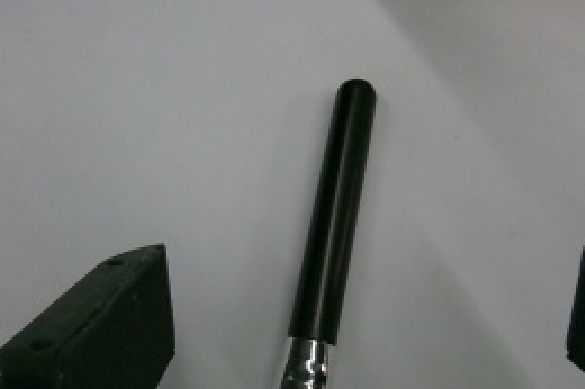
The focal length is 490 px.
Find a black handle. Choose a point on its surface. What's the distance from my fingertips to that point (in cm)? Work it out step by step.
Where the fingertips would meet: pixel (366, 266), depth ≈ 11.2 cm
Black handle: pixel (320, 293), depth ≈ 11.9 cm
Forward = object depth - fingertip depth = 11.9 - 11.2 = 0.7 cm
Right of the fingertips ≈ -1.1 cm
Down from the fingertips ≈ 0.7 cm
Total distance = sqrt(forward^2 + right^2 + down^2) = sqrt(0.7^2 + (-1.1)^2 + 0.7^2) = 1.5 cm
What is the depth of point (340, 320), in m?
0.126
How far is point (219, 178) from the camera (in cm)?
13.3
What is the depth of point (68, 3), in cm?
14.4
